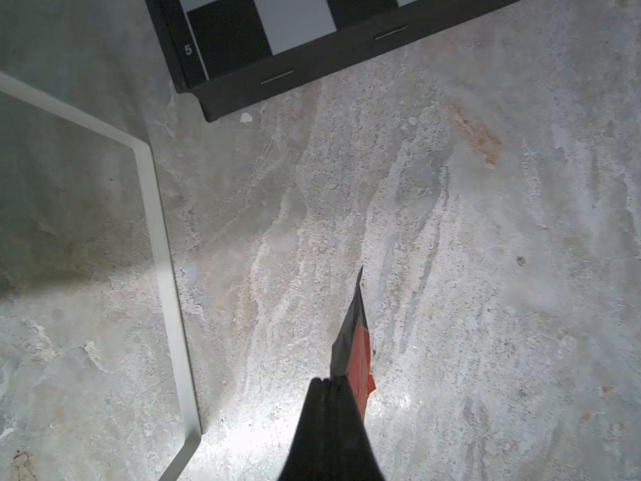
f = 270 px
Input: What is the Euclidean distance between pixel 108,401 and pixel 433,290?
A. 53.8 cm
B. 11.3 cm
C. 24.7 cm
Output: C
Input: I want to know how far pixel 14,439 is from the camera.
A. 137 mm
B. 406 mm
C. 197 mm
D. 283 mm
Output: C
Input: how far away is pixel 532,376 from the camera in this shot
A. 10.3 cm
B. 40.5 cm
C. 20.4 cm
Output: C
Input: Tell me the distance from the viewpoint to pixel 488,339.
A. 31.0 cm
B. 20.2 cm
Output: B
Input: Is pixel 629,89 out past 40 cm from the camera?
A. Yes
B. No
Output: B
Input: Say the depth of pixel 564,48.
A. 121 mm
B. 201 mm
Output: B
